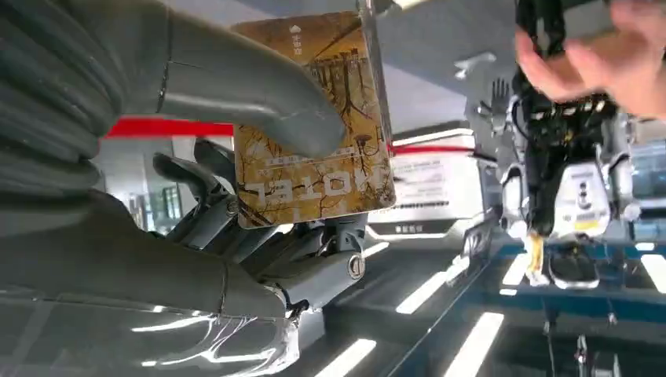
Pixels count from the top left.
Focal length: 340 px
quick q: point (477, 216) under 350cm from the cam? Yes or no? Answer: no
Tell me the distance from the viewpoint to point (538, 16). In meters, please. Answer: approx. 1.856m
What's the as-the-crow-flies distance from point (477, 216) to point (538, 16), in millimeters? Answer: approx. 5958mm
